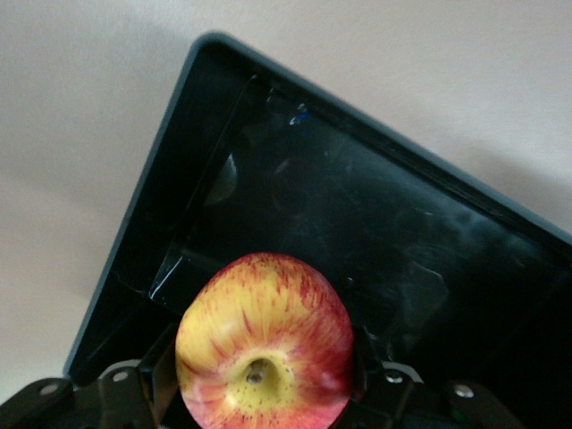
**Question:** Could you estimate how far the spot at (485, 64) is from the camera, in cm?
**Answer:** 23.9

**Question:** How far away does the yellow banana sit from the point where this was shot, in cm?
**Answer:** can't see any yellow banana

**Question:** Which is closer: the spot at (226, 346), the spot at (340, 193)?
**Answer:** spot at (226, 346)

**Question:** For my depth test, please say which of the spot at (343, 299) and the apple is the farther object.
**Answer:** spot at (343, 299)

